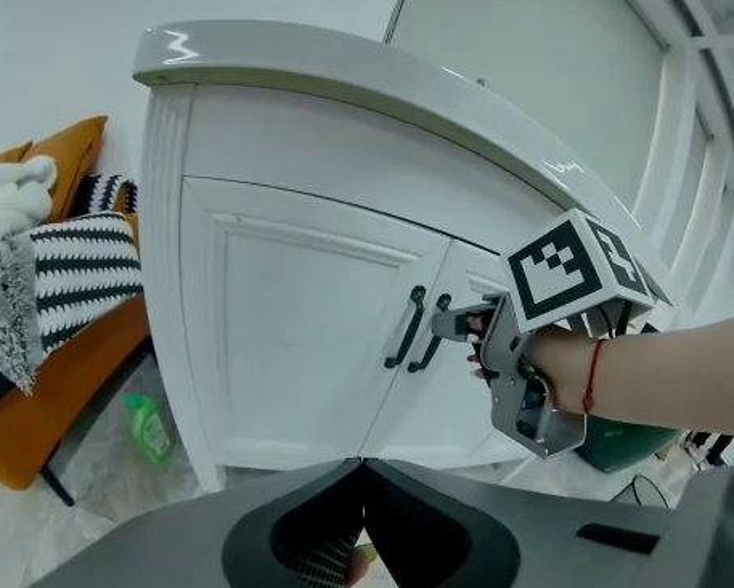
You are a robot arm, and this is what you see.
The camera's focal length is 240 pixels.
Of the two, the handles @ x=411, y=328 and point x=163, y=410, the one nearest the camera is the handles @ x=411, y=328.
Point x=339, y=424 lies at roughly 367 millimeters from the camera.
A string stretched from point x=468, y=487 to the handles @ x=411, y=328 would measure 226 millimeters.
Of point x=402, y=225 and point x=551, y=436, the shallower in depth is point x=551, y=436.
From the viewpoint of this photo, point x=397, y=172 is 236 millimeters away.
